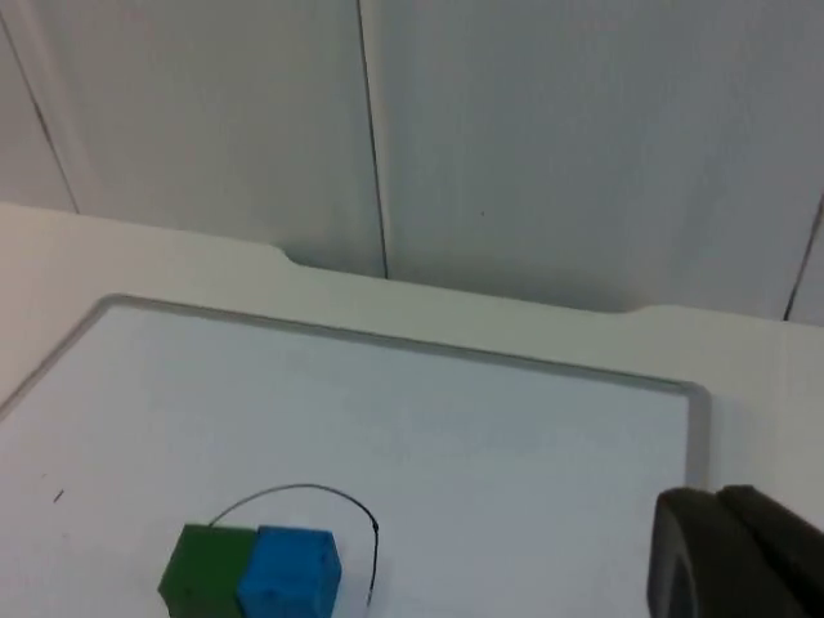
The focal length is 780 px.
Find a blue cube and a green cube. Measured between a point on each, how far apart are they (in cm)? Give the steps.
Blue cube: pixel (290, 580), depth ≈ 48.7 cm
Green cube: pixel (207, 565), depth ≈ 50.1 cm
Difference across the image ≈ 5.4 cm
Depth difference = 50.1 − 48.7 = 1.4 cm
Distance = √(difference across the image² + depth difference²) = √(5.4² + 1.4²) = 5.6 cm
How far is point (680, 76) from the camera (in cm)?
60.8
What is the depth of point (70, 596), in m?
0.55
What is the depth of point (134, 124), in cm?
82.3
